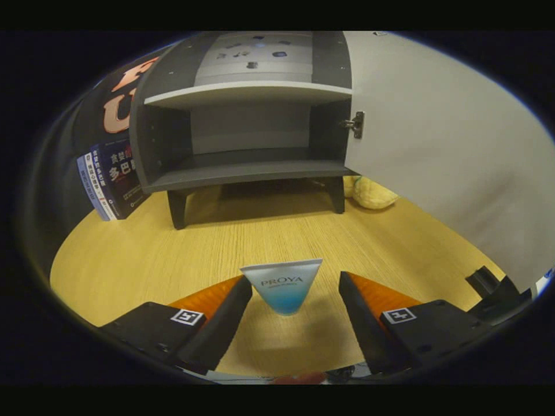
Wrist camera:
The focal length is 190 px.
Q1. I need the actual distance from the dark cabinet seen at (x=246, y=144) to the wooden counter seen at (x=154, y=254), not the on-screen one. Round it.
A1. approx. 44 centimeters

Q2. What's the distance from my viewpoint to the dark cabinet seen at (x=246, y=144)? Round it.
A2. approx. 56 centimeters

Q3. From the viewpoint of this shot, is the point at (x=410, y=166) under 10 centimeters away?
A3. no

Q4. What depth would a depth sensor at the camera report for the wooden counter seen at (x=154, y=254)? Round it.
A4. approx. 28 centimeters

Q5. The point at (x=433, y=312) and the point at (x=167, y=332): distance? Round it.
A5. approx. 13 centimeters

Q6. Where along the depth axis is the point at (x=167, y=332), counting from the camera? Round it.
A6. approx. 6 centimeters

